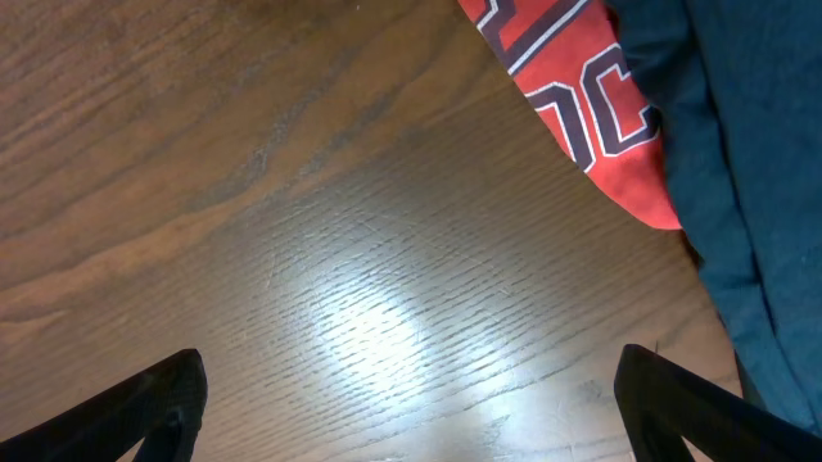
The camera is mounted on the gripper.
From where the fingers are now, what move reaches the red T-shirt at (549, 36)? Give all three directions.
Right by 6.0 centimeters, up by 7.3 centimeters, forward by 12.5 centimeters
tool tip to the navy garment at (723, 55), in tool frame
Right by 11.9 centimeters, up by 6.6 centimeters, forward by 9.8 centimeters
